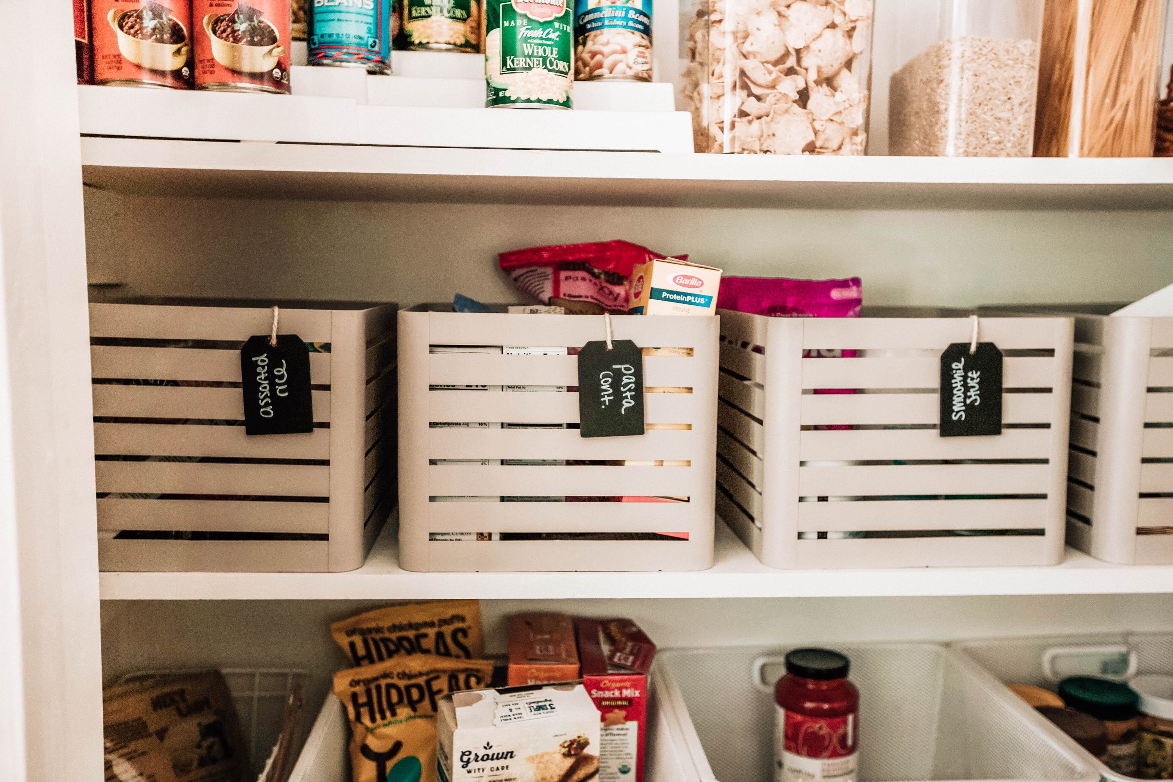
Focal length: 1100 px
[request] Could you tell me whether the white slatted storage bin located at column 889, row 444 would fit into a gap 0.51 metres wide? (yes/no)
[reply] Yes
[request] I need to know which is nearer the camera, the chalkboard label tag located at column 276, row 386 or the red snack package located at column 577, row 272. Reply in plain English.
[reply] Between the chalkboard label tag located at column 276, row 386 and the red snack package located at column 577, row 272, the one more in the foreground is the chalkboard label tag.
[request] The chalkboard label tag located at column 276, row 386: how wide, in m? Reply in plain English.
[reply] The chalkboard label tag located at column 276, row 386 is approximately 0.050 metres in width.
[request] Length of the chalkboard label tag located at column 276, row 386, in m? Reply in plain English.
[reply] Physically, the chalkboard label tag located at column 276, row 386 is about 0.075 metres in length.
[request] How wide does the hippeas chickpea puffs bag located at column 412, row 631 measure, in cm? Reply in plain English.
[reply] For the hippeas chickpea puffs bag located at column 412, row 631, the width is 13.9 centimetres.
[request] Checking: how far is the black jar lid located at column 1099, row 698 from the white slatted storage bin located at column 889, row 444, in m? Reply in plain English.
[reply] A string stretched from the black jar lid located at column 1099, row 698 to the white slatted storage bin located at column 889, row 444 would measure 0.389 metres.
